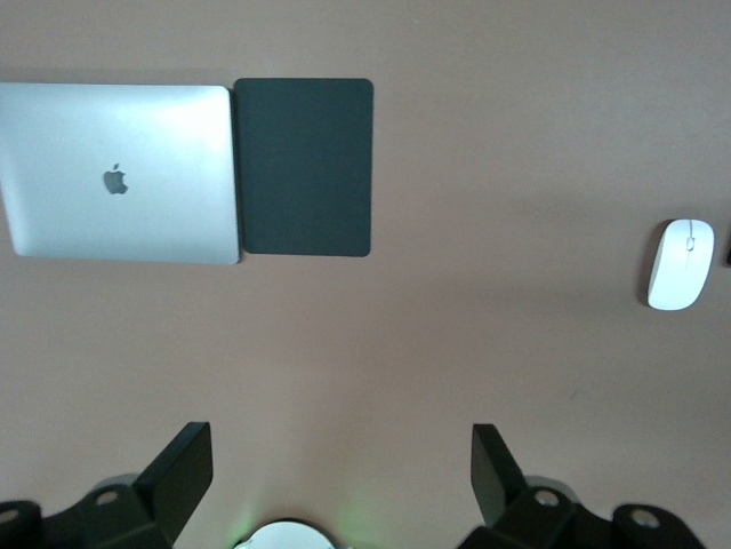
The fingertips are sixteen inches off the table.
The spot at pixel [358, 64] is zero inches above the table.
